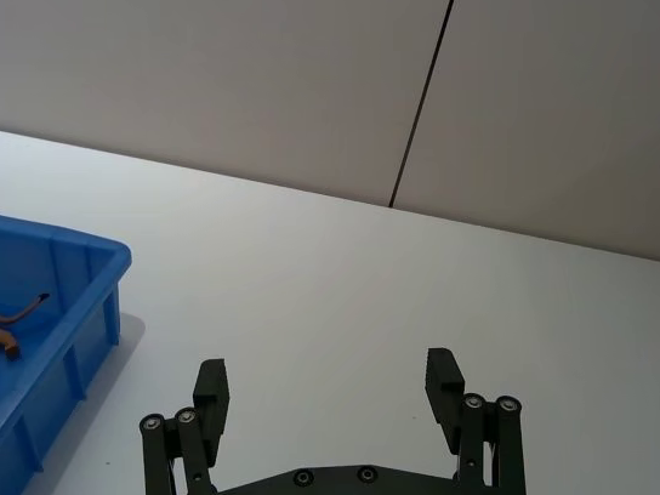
I'm trying to figure out if the point at [654, 193] or the point at [334, 416] is closer to the camera. Which?
Answer:
point at [334, 416]
I'd like to know which is nearer the camera: the box at [74, 257] or the point at [380, 257].
Answer:
box at [74, 257]
Given the point at [610, 214] and the point at [24, 383], return the one farther from the camera.
Answer:
point at [610, 214]
Estimate how far from the lens the point at [26, 235] is. (in inches)
Answer:
12
